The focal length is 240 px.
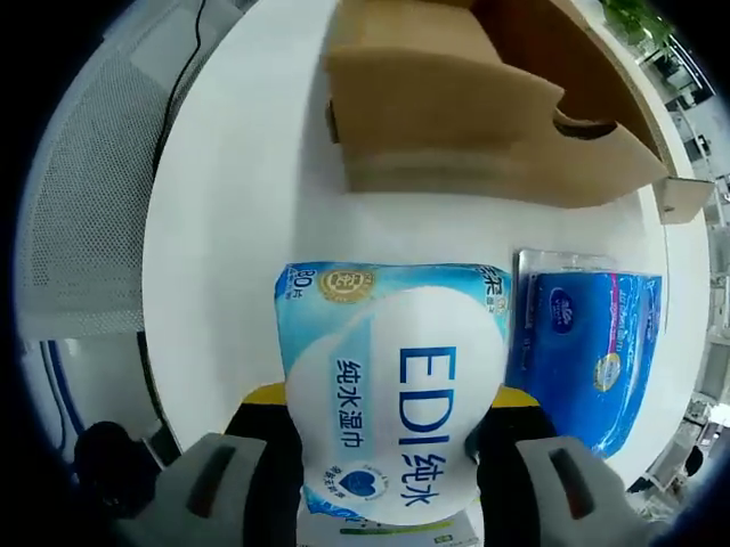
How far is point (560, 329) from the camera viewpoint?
9.0cm

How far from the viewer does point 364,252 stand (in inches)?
4.82

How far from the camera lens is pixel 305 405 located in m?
0.069

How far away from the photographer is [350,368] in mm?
69

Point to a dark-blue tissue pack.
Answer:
(589, 342)

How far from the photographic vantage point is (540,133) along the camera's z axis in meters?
0.059

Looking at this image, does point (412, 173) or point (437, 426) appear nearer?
point (437, 426)

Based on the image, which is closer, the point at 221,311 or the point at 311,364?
the point at 311,364

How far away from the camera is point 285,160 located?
0.124m

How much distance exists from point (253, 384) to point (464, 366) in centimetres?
12.3

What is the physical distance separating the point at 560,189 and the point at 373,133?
10.7cm

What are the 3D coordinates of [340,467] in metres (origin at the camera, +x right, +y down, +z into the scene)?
(-0.015, 0.069, 0.066)

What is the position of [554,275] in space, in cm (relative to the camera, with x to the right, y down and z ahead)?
(8.7, -0.2, 10.0)

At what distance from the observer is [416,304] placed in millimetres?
71

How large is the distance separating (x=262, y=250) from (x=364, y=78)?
0.351 ft

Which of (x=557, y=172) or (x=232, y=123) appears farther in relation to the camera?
(x=232, y=123)

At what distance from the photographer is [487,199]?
124mm

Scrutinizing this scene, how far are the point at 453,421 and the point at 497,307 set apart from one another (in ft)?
0.139
